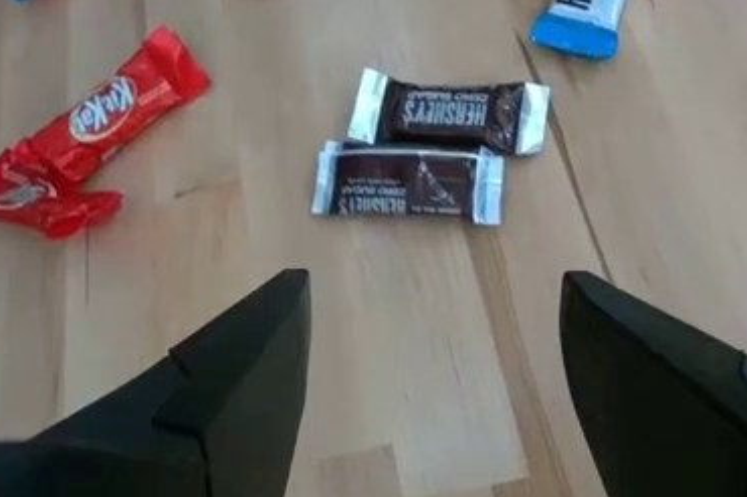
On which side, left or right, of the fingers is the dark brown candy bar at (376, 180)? left
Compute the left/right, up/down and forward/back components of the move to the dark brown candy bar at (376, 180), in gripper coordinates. 1.6 centimetres to the left, then 3.0 centimetres down, then 14.9 centimetres forward
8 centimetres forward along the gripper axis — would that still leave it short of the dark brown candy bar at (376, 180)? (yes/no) Yes
